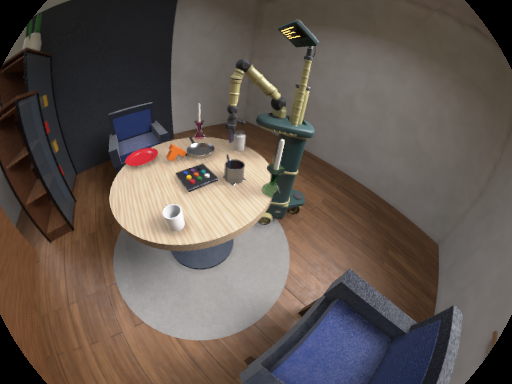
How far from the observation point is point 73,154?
1.62 metres

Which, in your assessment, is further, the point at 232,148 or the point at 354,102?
the point at 354,102

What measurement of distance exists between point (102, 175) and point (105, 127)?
0.80 meters

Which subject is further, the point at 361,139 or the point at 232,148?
the point at 361,139

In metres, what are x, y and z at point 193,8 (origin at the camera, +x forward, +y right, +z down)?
(1.661, -1.146, -3.365)

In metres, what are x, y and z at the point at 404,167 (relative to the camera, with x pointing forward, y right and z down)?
(1.912, 2.283, -0.377)

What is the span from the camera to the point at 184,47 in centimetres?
216.6

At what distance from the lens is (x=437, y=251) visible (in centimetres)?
151.8

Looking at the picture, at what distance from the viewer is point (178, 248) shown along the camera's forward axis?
61.7 centimetres

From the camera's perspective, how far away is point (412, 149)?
171.9 cm

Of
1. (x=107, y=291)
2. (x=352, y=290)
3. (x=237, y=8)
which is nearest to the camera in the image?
(x=352, y=290)

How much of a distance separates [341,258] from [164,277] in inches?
63.75

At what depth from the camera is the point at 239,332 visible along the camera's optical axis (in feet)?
2.96

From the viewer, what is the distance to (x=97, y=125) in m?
1.76

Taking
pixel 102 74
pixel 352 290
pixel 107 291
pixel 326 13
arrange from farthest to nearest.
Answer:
1. pixel 326 13
2. pixel 102 74
3. pixel 107 291
4. pixel 352 290

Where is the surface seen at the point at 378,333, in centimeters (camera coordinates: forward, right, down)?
(50.3, 63.8, 73.7)

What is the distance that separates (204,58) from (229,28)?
2.995 ft

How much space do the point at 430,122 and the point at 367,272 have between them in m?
2.21

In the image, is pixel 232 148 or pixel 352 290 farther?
pixel 232 148

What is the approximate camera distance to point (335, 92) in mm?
2318

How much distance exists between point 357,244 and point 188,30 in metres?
4.29

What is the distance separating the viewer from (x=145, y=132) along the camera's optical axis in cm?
187.3

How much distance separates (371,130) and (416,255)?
1986 millimetres
